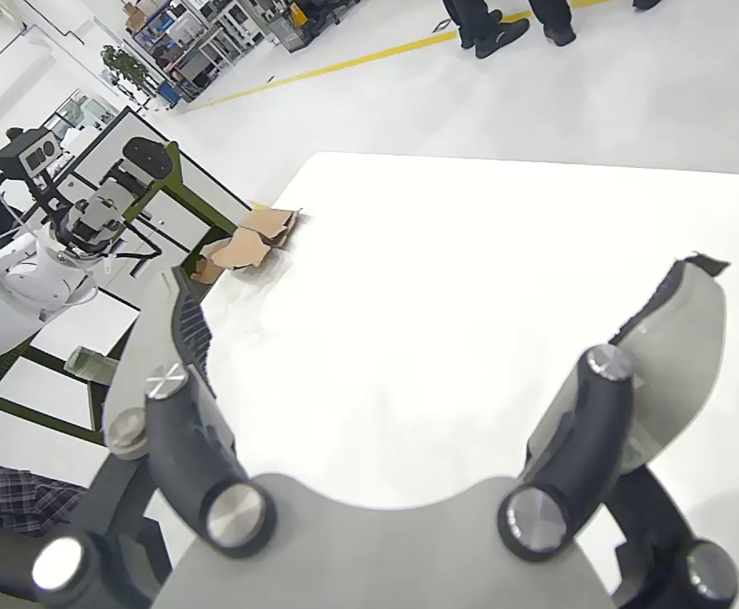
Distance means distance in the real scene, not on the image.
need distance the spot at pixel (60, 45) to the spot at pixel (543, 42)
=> ~5.84 m
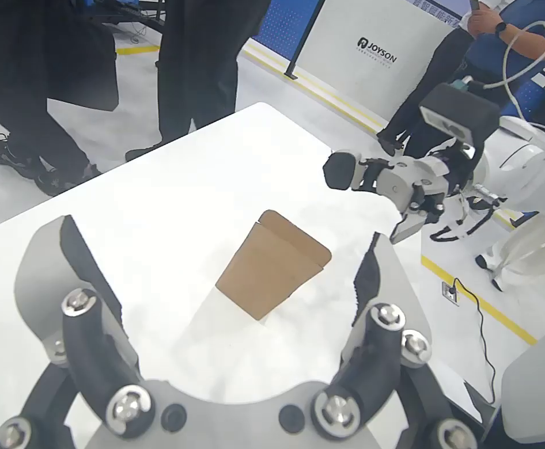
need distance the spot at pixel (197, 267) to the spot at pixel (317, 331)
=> ~0.20 m
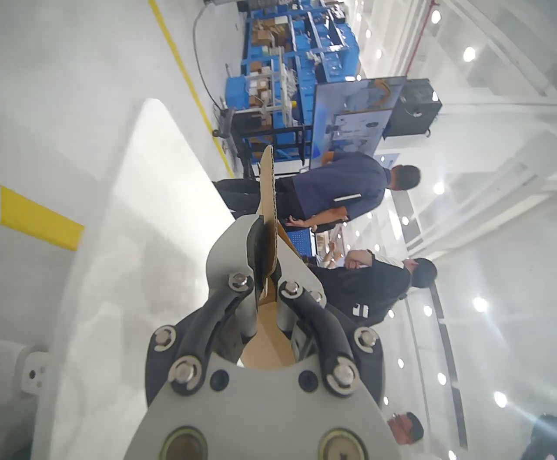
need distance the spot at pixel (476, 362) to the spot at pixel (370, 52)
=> ~7.11 m
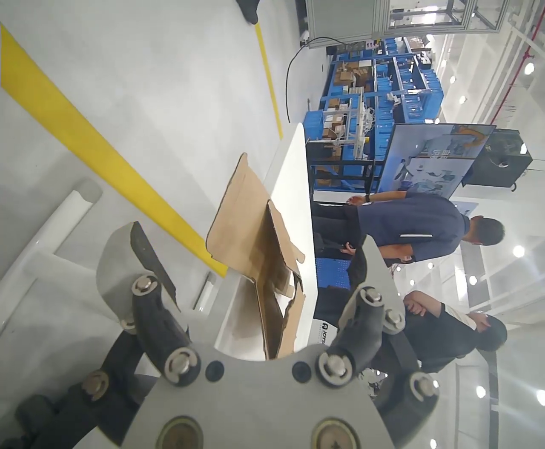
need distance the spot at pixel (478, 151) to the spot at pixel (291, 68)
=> ~2.00 m
